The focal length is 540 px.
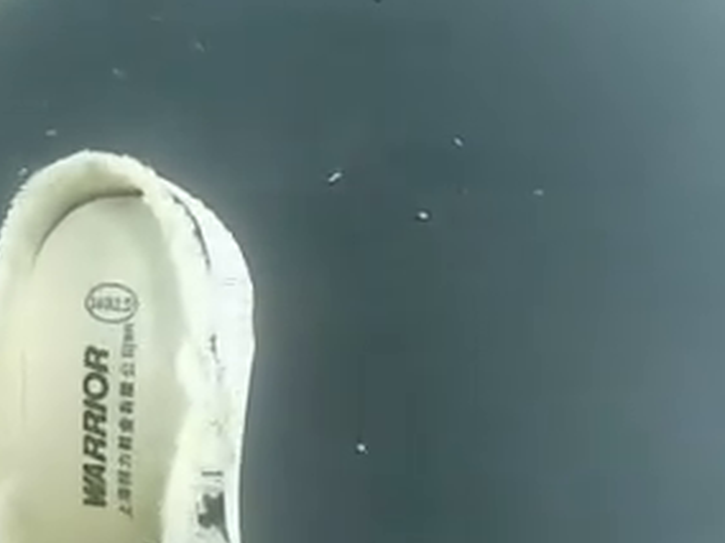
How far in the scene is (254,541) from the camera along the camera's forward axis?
0.532 ft

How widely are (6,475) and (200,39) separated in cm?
16.3

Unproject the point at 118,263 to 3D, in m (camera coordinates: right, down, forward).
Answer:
(-0.064, -0.004, 0.132)

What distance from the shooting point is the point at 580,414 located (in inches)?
6.77

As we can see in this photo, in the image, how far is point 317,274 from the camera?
0.571 feet

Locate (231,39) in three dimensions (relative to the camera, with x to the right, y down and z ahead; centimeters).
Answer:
(-4.5, -8.9, 18.5)

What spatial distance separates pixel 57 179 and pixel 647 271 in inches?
7.65

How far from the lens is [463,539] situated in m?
0.165

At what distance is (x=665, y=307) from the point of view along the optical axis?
178 millimetres

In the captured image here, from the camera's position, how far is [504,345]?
0.570 ft

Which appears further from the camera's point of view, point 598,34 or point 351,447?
point 598,34

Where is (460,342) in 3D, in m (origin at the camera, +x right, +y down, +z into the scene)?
(0.032, 0.022, 0.173)

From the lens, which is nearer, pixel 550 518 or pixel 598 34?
pixel 550 518

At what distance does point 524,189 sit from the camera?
18.1 centimetres

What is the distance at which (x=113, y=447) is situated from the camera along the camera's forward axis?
0.125 meters

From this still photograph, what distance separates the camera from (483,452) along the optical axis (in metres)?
0.169

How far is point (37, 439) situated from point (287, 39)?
15.8cm

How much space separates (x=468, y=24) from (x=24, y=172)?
0.178 metres

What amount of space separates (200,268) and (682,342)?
17.1 cm

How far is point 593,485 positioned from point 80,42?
258mm
